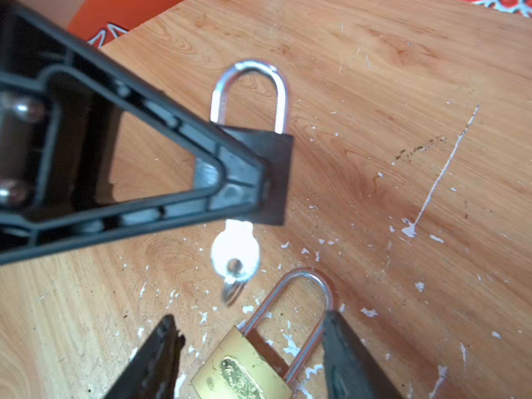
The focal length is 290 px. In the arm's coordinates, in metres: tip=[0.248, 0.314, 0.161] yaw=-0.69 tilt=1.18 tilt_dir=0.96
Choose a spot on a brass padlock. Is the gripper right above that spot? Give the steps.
Brass padlock: pixel (245, 394)
Spot straight below the gripper: (283, 377)
Error right in the picture ≈ -0.026 m
Error up in the picture ≈ -0.008 m
Picture right, in the arm's axes = (cos(yaw), sin(yaw)) = (cos(-0.69), sin(-0.69)) = (0.771, -0.637)
Picture up, in the arm's axes = (-sin(yaw), cos(yaw)) = (0.637, 0.771)
Move = error right × picture right + error up × picture up = -0.026 × (0.771, -0.637) + (-0.008) × (0.637, 0.771) = (-0.025, 0.010) m
New position = tip + move = (0.248, 0.314) + (-0.025, 0.010) = (0.223, 0.324) m
Distance to move = √((-0.025)² + 0.010²) = 0.027 m
Lined up (within 0.02 m)? 0.027 ≥ 0.02, so no
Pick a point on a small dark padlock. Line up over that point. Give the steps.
Small dark padlock: pixel (271, 145)
Spot straight below the gripper: (283, 377)
Error right in the picture ≈ 0.014 m, after correcting for the viewing angle (in raw pixels, the point is left of the landing spot)
Error up in the picture ≈ 0.041 m
Picture right, in the arm's axes = (cos(yaw), sin(yaw)) = (cos(-0.69), sin(-0.69)) = (0.771, -0.637)
Picture up, in the arm's axes = (-sin(yaw), cos(yaw)) = (0.637, 0.771)
Move = error right × picture right + error up × picture up = 0.014 × (0.771, -0.637) + 0.041 × (0.637, 0.771) = (0.037, 0.023) m
New position = tip + move = (0.248, 0.314) + (0.037, 0.023) = (0.285, 0.337) m
Distance to move = √(0.037² + 0.023²) = 0.044 m
Lined up already (within 0.02 m)? 0.044 ≥ 0.02, so no
